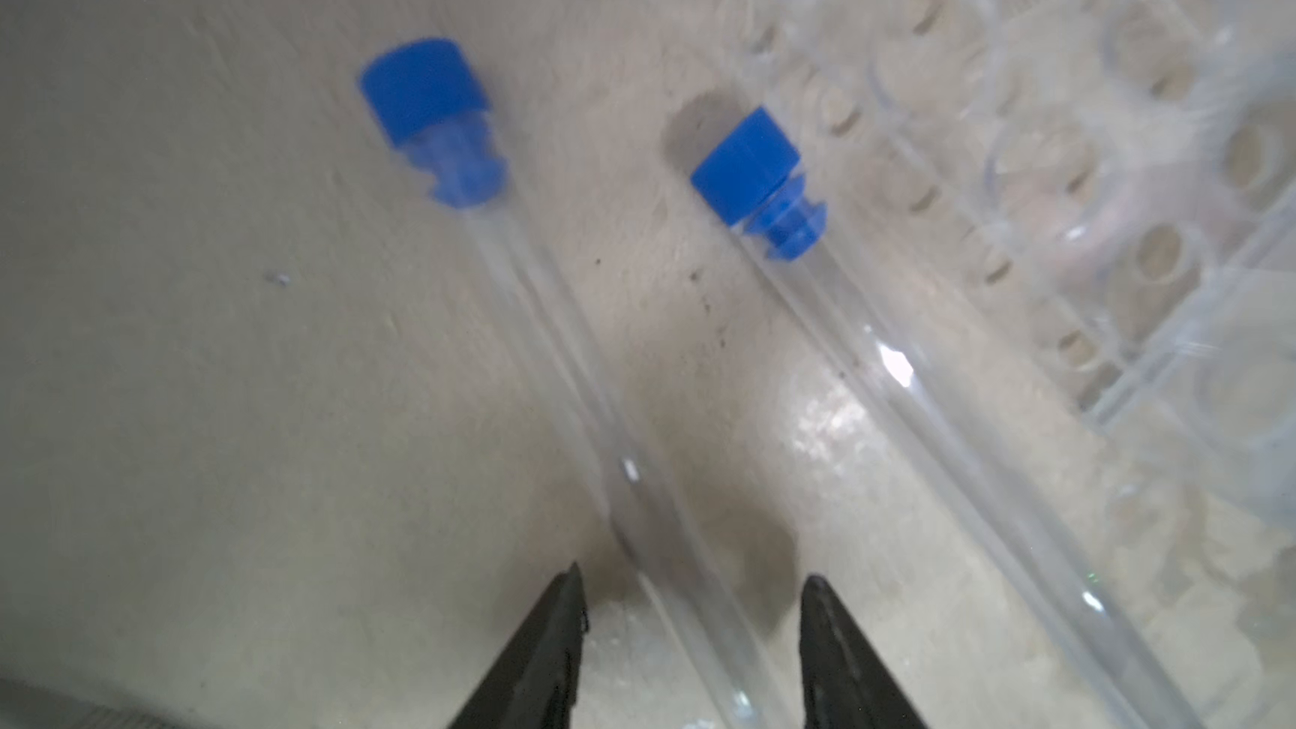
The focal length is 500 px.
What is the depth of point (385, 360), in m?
0.091
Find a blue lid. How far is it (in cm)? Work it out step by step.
Location: (417, 82)
Opposite edges: (371, 107), (469, 67)
Apparent size = √((469 − 371)² + (107 − 67)²) = 106 px
Actual size ≈ 1.6 cm
Depth = focal length × actual size ÷ apparent size = 500 × 1.6 ÷ 106 = 7.5 cm
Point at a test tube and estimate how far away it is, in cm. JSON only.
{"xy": [747, 179], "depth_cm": 7.8}
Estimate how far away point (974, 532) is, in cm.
10.1
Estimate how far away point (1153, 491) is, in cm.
10.1
